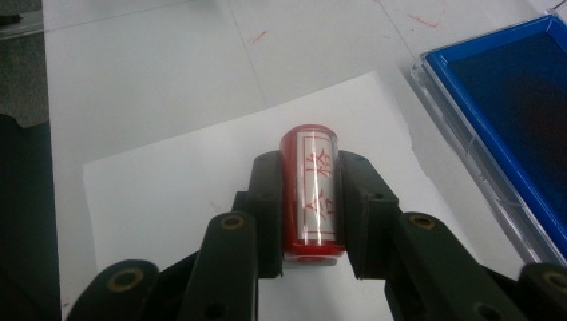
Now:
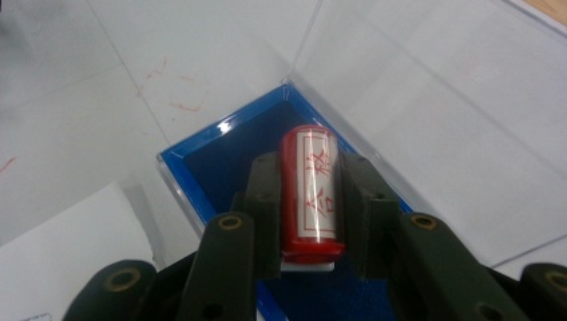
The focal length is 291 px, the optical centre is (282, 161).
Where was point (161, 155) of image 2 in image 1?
[425, 56]
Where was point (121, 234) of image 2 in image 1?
[382, 119]
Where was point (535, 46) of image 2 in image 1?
out of view
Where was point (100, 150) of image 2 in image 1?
[345, 42]
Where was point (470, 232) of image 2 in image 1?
out of view
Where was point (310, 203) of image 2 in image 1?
moved
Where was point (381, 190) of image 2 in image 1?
on the gripper
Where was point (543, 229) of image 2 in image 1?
out of view
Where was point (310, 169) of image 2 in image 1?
moved
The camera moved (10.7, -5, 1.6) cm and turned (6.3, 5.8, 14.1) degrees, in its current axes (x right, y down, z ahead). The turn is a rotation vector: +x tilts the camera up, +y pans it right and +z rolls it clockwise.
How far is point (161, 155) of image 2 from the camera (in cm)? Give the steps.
Match in image 1: (425, 56)
Lens distortion: small
Without the rotation = (425, 56) rotated by (-6.3, -5.8, -14.1) degrees = (362, 68)
Parallax in x = 362 - 161 = 201 px
Pixels from centre = 362 - 282 = 80 px
Depth = (focal length * move right - pixels from centre * move ahead) / parallax = (291 * 10.7 - 80 * 1.6) / 201 = (3113.7 - 128) / 201 = 2985.7 / 201 = 14.9 cm
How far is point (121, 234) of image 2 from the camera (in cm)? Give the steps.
Match in image 1: (382, 119)
Lens distortion: small
Without the rotation = (382, 119) rotated by (-6.3, -5.8, -14.1) degrees = (340, 133)
Parallax in x = 340 - 121 = 219 px
Pixels from centre = 340 - 282 = 58 px
Depth = (focal length * move right - pixels from centre * move ahead) / parallax = (291 * 10.7 - 58 * 1.6) / 219 = (3113.7 - 92.8) / 219 = 3020.9 / 219 = 13.8 cm
